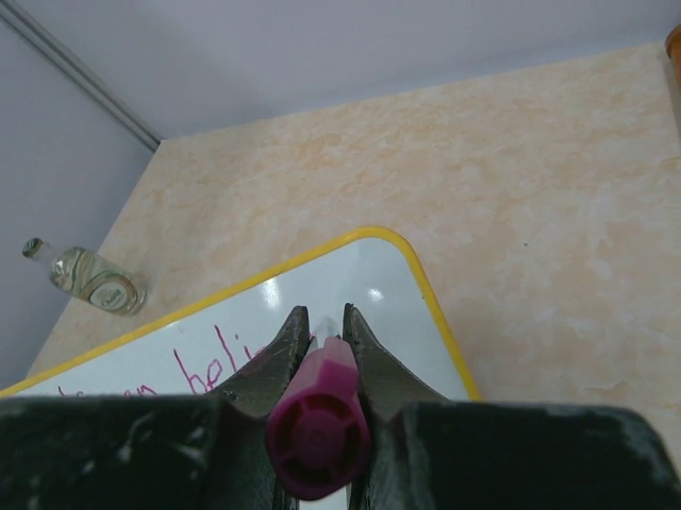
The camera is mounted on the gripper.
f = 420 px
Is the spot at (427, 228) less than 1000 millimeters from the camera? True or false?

true

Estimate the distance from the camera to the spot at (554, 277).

382 millimeters

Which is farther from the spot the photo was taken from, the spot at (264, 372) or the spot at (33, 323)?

the spot at (33, 323)

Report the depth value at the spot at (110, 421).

38 millimeters

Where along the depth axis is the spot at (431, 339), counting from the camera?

226 millimeters

